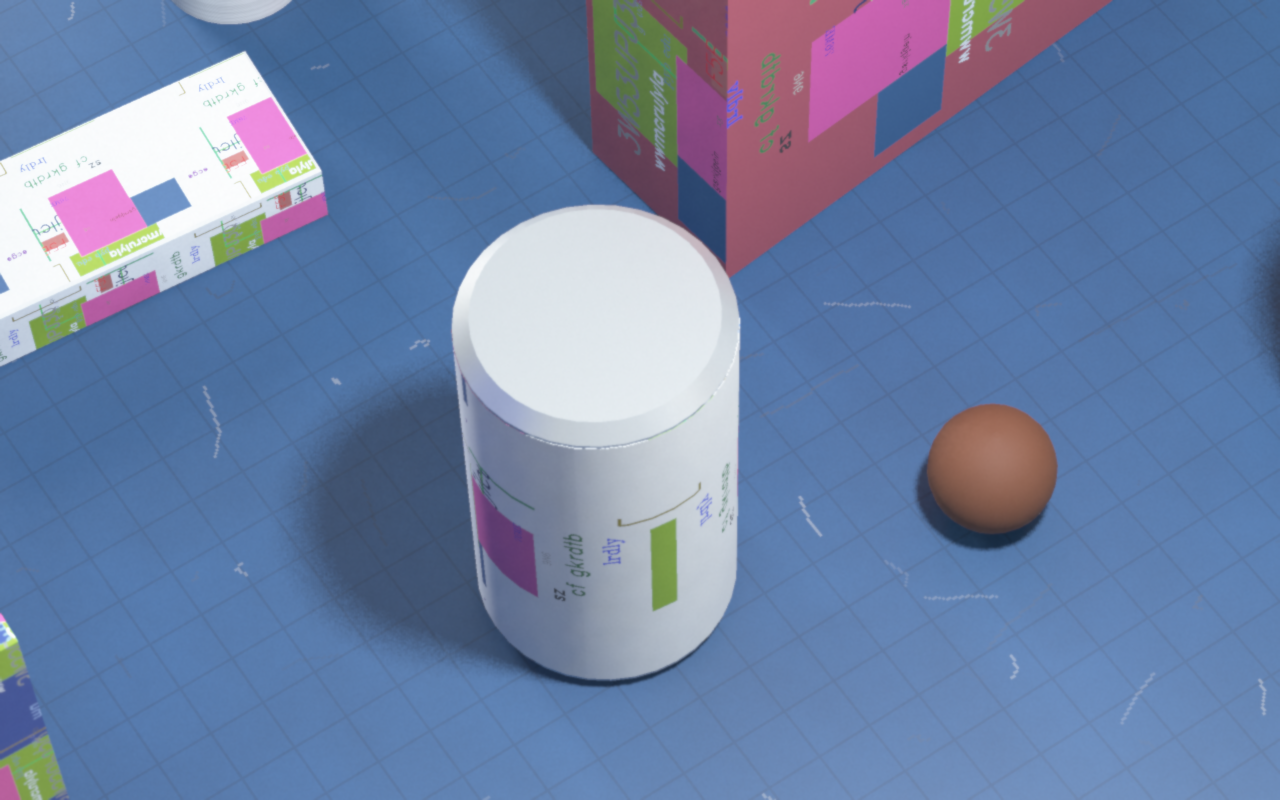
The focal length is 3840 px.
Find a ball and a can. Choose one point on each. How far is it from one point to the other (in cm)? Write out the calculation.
Ball: at (992, 468), depth ≈ 96.1 cm
Can: at (600, 438), depth ≈ 86.4 cm
Difference across the image ≈ 9.7 cm
Depth difference = 96.1 − 86.4 = 9.7 cm
Straight-line distance = √(difference across the image² + depth difference²) = √(9.7² + 9.7²) = 13.7 cm
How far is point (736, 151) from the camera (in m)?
0.980
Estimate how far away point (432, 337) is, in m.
1.020
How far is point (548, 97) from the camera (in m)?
1.061
